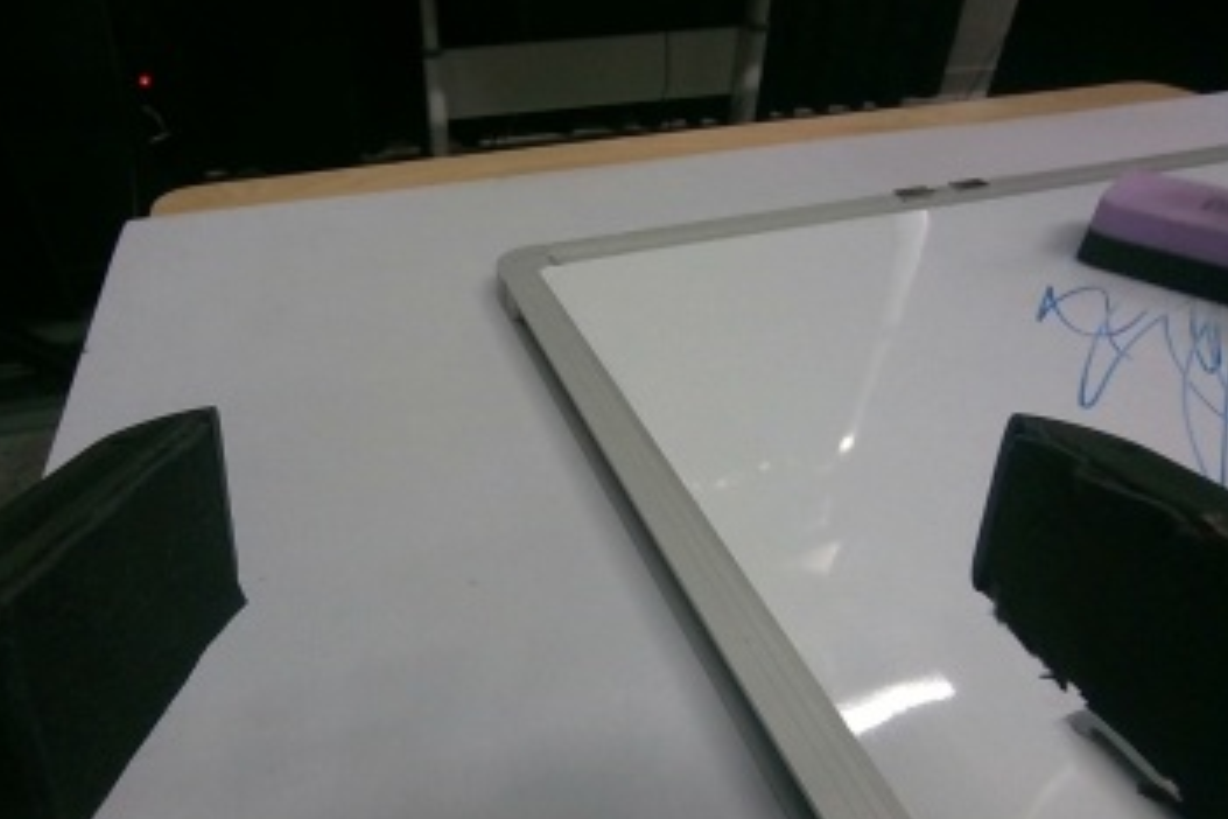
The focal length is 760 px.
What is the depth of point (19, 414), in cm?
137.0
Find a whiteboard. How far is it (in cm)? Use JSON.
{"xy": [802, 355], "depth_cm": 27.0}
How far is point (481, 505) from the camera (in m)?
0.228
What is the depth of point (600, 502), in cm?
22.7
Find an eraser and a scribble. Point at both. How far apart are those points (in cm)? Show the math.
Eraser: pixel (1173, 225), depth ≈ 29.3 cm
Scribble: pixel (1128, 330), depth ≈ 28.0 cm
Difference across the image ≈ 5.1 cm
Depth difference = 29.3 - 28.0 = 1.3 cm
Straight-line distance = √(difference across the image² + depth difference²) = √(5.1² + 1.3²) = 5.3 cm
